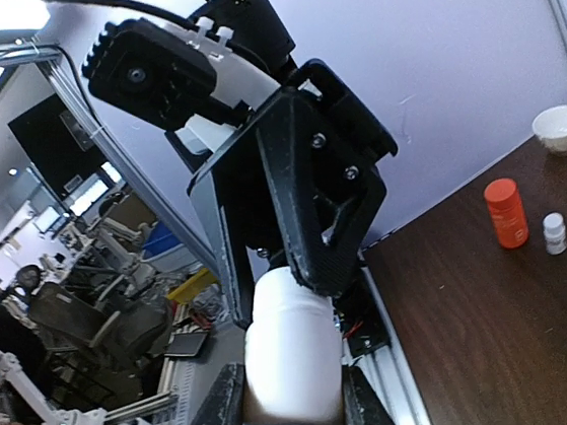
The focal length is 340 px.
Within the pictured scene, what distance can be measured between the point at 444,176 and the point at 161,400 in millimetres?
814

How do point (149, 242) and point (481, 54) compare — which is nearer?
point (481, 54)

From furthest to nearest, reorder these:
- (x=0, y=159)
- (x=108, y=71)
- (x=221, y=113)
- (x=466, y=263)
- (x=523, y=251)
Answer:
1. (x=0, y=159)
2. (x=466, y=263)
3. (x=523, y=251)
4. (x=221, y=113)
5. (x=108, y=71)

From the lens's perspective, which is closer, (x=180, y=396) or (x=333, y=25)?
(x=333, y=25)

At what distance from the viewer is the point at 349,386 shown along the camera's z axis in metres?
0.080

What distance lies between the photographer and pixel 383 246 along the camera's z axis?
0.688 meters

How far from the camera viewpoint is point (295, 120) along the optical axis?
126 mm

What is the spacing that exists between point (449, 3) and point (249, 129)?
2.156ft

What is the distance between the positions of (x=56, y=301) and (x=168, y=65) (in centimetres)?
214.0

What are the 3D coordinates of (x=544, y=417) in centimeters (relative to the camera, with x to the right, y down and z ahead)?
(29.4, 23.7, 26.4)

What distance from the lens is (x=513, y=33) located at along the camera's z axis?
571 mm

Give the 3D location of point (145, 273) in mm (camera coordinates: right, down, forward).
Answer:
(-537, 239, 1257)

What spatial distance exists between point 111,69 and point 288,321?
0.112m

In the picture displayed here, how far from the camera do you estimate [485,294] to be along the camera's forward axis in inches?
17.69

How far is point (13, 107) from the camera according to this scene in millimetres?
2982

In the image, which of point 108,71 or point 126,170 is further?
point 126,170

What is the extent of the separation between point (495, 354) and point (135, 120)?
0.734 metres

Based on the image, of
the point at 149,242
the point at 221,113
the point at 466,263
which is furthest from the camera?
the point at 149,242

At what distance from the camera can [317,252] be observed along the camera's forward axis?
4.02 inches

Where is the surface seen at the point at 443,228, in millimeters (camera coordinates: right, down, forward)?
(309, 33, 615)

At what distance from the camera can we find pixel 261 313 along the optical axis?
0.096m

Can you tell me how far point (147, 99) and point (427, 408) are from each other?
1.514 ft

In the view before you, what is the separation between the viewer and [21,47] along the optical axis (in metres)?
0.426
